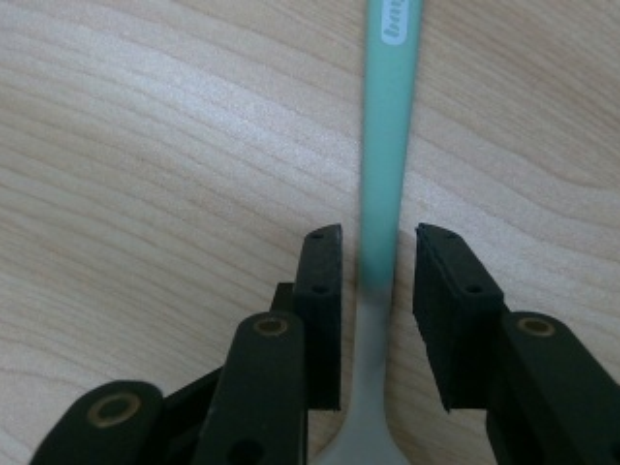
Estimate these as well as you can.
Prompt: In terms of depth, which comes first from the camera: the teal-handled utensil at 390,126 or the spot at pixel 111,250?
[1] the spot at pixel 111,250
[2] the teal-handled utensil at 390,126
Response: 2

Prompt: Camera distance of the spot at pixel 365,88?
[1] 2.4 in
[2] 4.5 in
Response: 2

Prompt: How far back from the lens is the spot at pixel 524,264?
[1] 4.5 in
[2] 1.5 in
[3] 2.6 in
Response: 1

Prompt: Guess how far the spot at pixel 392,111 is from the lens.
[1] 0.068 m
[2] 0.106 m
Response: 2

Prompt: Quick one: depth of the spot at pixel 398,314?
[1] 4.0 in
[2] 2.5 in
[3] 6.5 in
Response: 1

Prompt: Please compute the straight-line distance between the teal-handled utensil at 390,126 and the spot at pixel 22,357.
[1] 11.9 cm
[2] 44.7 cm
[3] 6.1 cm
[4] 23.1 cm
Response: 1

